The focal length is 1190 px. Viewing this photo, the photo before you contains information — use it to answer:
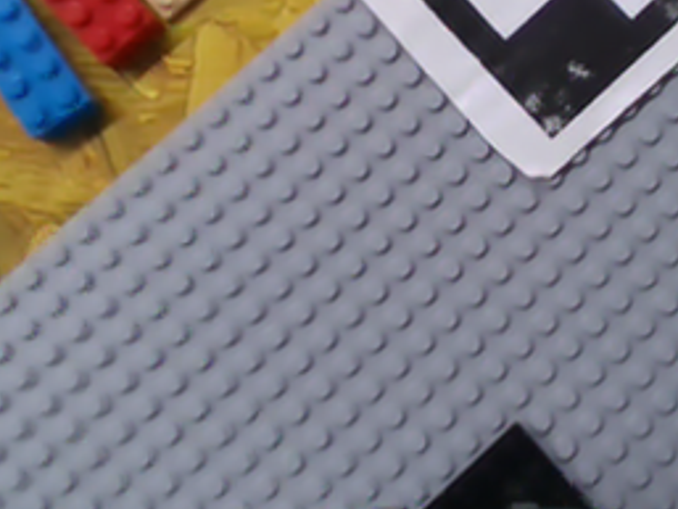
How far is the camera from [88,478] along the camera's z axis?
11.20 inches

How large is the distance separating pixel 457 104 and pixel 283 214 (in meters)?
0.049

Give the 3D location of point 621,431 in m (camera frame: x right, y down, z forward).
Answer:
(0.065, 0.041, 0.272)

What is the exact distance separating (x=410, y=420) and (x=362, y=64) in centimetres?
8.5

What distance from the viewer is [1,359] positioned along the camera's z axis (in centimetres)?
28.7

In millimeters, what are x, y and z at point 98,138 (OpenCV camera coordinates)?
(-56, -28, 289)

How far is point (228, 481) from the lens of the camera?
0.281m

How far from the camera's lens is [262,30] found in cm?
28.6

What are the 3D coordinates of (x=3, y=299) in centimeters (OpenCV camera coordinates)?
(-7.7, 1.0, 28.7)

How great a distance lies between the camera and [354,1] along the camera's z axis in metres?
0.283

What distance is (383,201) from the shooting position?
28.0cm

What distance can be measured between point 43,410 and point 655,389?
0.141 metres

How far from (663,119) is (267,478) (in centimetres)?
12.4

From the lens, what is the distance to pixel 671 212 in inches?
10.73

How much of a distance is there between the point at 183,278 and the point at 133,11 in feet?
0.204

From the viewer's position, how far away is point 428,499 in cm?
27.7

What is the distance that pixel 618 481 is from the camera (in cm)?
27.2

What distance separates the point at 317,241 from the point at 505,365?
0.052 meters
